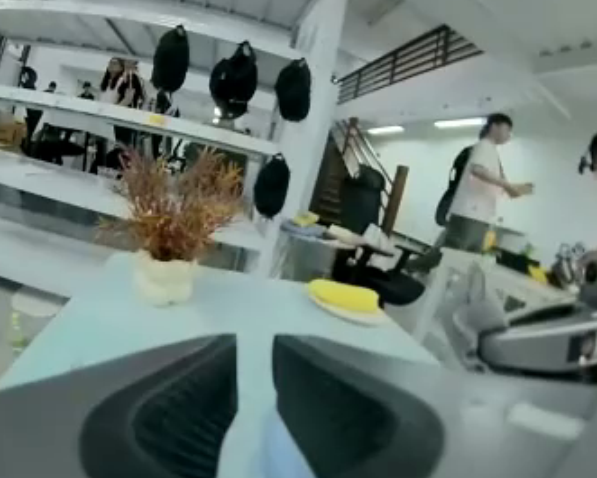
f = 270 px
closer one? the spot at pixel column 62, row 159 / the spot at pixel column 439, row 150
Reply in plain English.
The spot at pixel column 62, row 159 is closer to the camera.
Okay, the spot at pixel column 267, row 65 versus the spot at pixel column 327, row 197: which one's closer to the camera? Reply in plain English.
the spot at pixel column 267, row 65
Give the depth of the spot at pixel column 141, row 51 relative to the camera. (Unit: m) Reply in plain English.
1.22 m from the camera.
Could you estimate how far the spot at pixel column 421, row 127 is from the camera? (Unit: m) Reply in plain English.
Depth: 5.23 m.
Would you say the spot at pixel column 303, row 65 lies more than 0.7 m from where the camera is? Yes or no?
Yes
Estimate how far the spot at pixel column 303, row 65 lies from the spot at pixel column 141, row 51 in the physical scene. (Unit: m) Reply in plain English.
1.08 m
